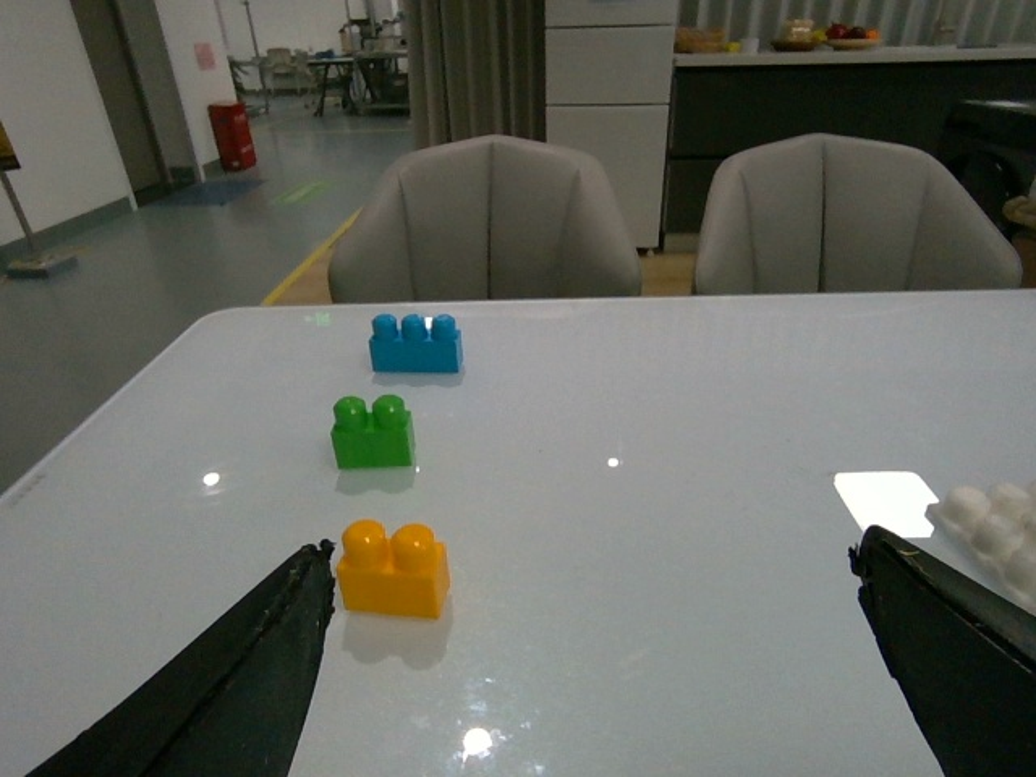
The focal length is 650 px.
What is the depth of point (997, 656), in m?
0.074
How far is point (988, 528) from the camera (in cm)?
41.9
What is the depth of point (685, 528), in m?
0.483
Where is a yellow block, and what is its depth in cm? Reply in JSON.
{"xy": [394, 568], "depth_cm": 39.4}
